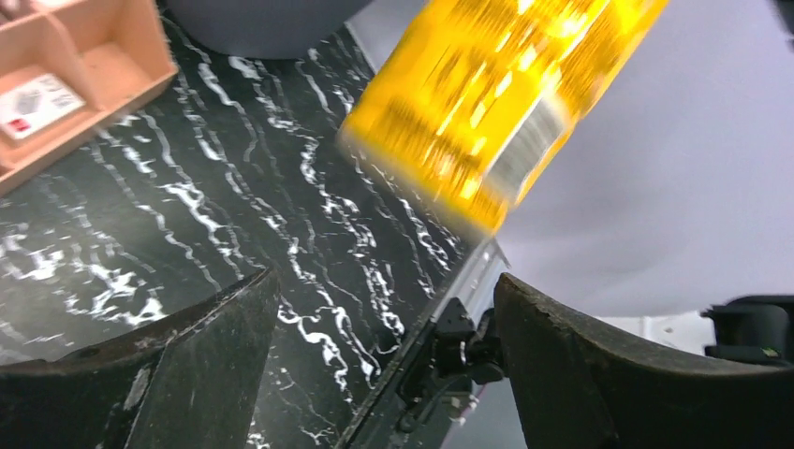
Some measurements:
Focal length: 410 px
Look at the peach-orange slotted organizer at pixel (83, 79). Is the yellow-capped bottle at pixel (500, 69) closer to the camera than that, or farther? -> closer
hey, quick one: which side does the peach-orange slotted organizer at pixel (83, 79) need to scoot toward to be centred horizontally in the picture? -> right
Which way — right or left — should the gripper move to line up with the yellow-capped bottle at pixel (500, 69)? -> right
